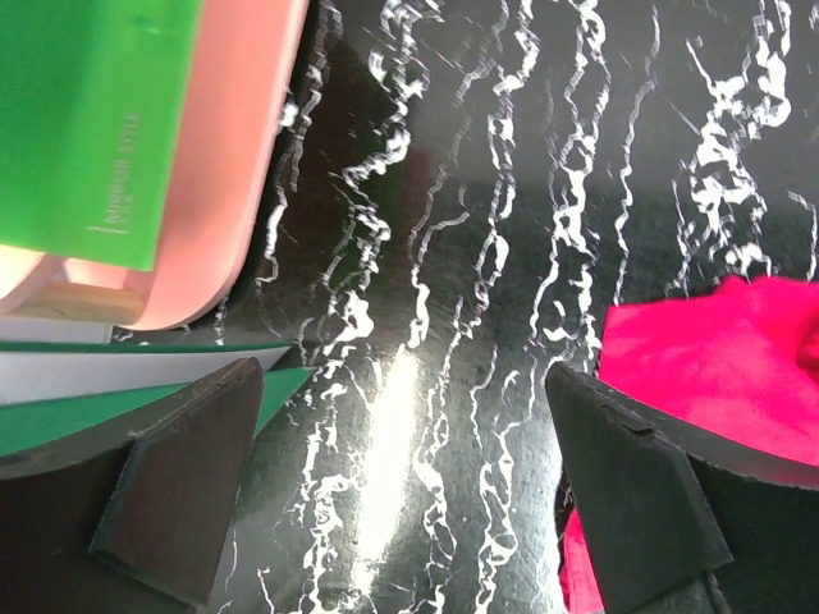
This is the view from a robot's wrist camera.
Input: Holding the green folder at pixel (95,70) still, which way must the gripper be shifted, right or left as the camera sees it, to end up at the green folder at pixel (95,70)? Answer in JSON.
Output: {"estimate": "left"}
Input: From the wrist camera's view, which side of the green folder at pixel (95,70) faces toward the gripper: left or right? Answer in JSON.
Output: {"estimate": "right"}
